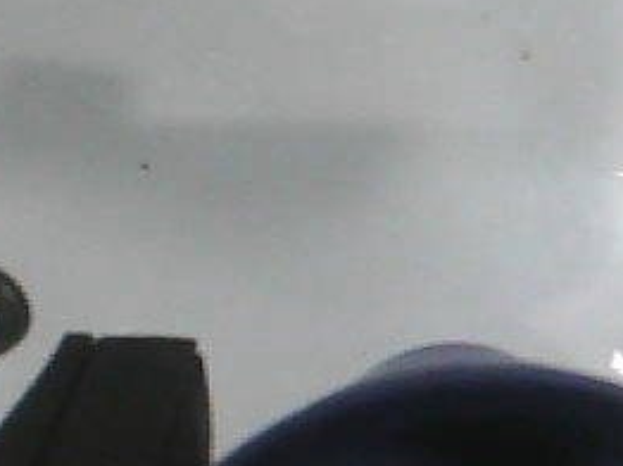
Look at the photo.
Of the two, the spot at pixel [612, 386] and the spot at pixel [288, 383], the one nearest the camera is the spot at pixel [612, 386].
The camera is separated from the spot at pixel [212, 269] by sixteen centimetres.
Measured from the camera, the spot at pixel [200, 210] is fifteen centimetres away.
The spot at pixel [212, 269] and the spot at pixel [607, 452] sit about eight centimetres from each other.
